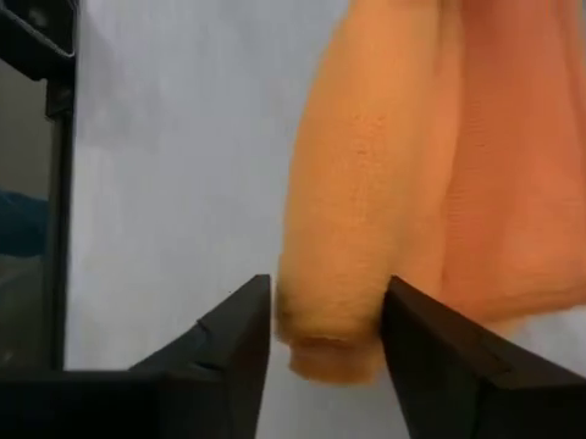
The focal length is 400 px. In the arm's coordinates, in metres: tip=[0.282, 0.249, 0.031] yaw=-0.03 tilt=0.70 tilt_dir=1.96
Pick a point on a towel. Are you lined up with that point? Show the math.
Towel: pixel (448, 194)
Going straight down, the gripper lands at: (329, 288)
Error right in the image ≈ 0.034 m
Error up in the image ≈ 0.031 m
Image right, in the arm's axes = (cos(yaw), sin(yaw)) = (cos(-0.03), sin(-0.03)) = (1.000, -0.030)
Image up, in the arm's axes = (-sin(yaw), cos(yaw)) = (0.030, 1.000)
Move = error right × image right + error up × image up = 0.034 × (1.000, -0.030) + 0.031 × (0.030, 1.000) = (0.035, 0.030) m
Goal = tip + move = (0.282, 0.249) + (0.035, 0.030) = (0.317, 0.279) m
Distance to move = √(0.035² + 0.030²) = 0.046 m
Lined up (within 0.02 m)? 0.046 ≥ 0.02, so no
